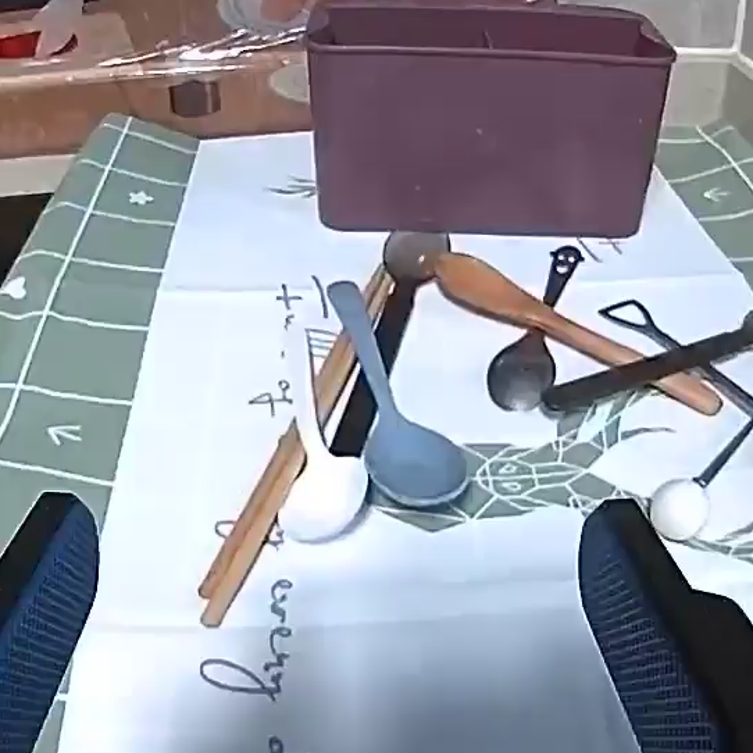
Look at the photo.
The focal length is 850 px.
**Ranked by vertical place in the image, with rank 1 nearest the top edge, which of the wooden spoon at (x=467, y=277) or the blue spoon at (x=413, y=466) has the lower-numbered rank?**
The wooden spoon.

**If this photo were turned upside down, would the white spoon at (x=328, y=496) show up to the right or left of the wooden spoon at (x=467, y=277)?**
Right.

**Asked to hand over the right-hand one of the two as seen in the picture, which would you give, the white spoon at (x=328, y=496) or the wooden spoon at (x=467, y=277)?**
The wooden spoon.

